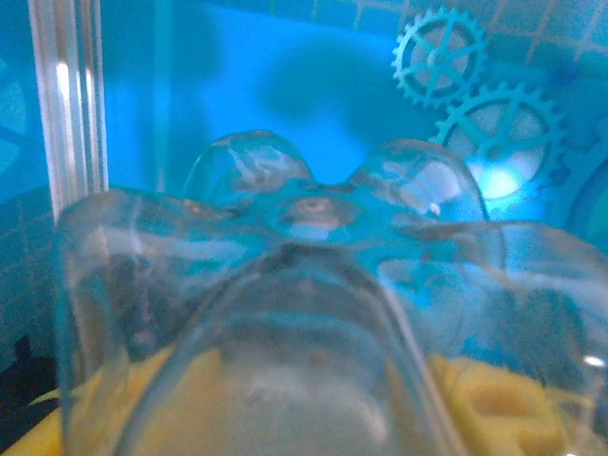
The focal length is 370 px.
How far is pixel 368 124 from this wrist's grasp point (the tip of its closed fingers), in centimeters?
29.6

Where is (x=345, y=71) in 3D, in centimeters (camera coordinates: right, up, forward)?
(3.8, 14.1, 33.5)

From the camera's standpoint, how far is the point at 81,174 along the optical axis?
1.239ft

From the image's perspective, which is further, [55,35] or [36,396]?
[36,396]

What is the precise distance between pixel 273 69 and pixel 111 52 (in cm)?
15.7

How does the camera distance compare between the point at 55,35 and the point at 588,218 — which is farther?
the point at 588,218

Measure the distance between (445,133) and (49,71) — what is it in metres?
0.362

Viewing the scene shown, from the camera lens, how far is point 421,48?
320 mm

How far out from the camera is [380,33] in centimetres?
31.9

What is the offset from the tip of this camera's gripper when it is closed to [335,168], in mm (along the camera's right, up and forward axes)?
(31, 93, 279)

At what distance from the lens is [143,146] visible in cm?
38.4

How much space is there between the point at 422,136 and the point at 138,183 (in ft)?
0.984

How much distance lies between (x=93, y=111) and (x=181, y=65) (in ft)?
0.333

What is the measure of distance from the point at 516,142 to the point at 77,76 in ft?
1.351

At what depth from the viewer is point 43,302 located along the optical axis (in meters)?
0.391

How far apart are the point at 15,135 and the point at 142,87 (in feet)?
0.381

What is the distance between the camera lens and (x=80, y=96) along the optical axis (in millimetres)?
346

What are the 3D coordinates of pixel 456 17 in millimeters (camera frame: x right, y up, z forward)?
(128, 176, 308)

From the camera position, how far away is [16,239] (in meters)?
0.338

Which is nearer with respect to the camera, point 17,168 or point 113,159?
point 17,168

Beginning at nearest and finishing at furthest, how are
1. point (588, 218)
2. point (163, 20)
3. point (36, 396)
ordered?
point (163, 20), point (588, 218), point (36, 396)

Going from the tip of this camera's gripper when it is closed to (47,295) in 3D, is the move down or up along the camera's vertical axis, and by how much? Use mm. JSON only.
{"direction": "down", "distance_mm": 40}

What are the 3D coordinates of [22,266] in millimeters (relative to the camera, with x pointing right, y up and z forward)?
(-271, -38, 352)

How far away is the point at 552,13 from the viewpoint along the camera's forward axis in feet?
0.981

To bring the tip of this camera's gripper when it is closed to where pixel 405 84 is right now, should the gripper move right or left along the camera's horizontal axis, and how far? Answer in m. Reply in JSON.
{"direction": "right", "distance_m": 0.090}

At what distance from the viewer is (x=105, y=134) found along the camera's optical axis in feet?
1.253

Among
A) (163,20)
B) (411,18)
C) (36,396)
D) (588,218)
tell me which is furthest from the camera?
(36,396)
